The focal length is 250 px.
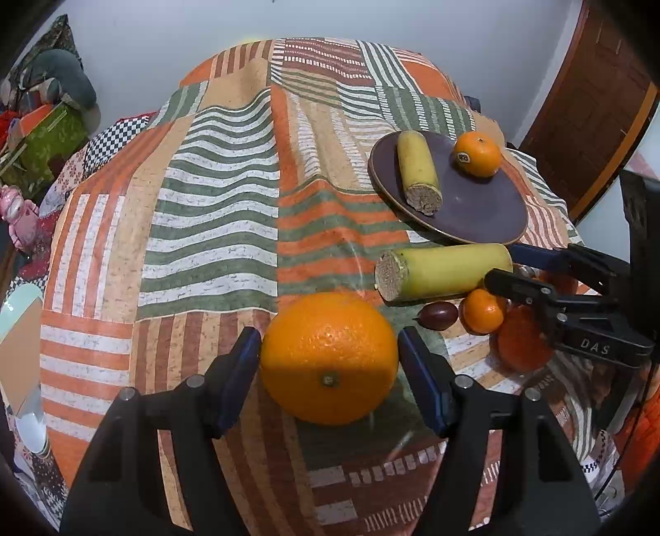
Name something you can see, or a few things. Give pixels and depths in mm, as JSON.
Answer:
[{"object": "tabletop", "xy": [214, 231], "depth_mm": 184}, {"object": "purple plate", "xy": [487, 215], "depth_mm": 231}, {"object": "large orange", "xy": [327, 357], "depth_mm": 86}]

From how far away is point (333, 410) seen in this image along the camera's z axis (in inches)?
3.59

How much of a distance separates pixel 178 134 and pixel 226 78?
17.1cm

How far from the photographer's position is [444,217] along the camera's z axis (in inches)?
8.73

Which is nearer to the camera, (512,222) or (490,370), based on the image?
(490,370)

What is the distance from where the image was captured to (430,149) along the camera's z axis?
279 mm

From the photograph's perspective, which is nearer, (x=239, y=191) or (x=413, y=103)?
(x=239, y=191)

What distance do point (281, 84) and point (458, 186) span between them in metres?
0.272

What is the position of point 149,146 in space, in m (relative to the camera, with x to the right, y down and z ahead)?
(-0.216, -0.142, 0.218)

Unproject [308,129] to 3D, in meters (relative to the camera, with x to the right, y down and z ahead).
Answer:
(-0.024, -0.143, 0.238)

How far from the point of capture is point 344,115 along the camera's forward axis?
1.064ft

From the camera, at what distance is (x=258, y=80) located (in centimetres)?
27.5

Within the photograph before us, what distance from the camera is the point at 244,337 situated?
0.318 ft

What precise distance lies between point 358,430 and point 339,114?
1.208 feet

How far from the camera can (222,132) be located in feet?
0.825

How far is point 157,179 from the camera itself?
18.6 centimetres

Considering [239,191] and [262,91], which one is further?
[262,91]

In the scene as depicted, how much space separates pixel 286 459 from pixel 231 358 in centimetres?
6.8
